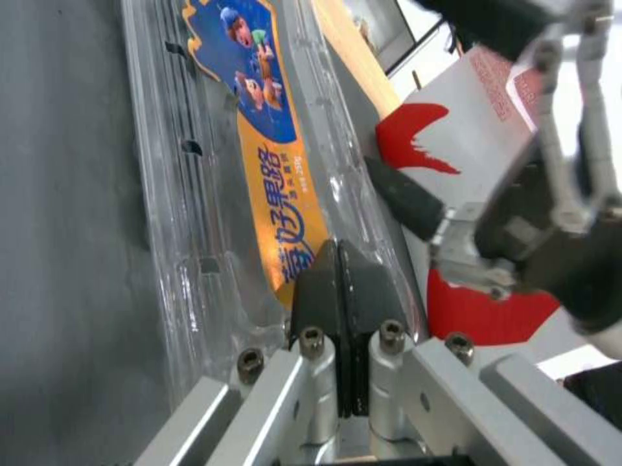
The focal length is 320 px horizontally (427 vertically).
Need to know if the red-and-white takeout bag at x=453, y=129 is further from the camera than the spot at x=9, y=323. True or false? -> True.
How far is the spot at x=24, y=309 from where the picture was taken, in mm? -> 85 millimetres.
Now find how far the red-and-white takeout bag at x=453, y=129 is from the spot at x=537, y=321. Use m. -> 0.183 metres.
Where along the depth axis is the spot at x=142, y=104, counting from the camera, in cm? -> 13.5 centimetres.
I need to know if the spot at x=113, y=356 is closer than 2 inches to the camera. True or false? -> False.
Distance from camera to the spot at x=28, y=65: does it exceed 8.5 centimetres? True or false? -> True.
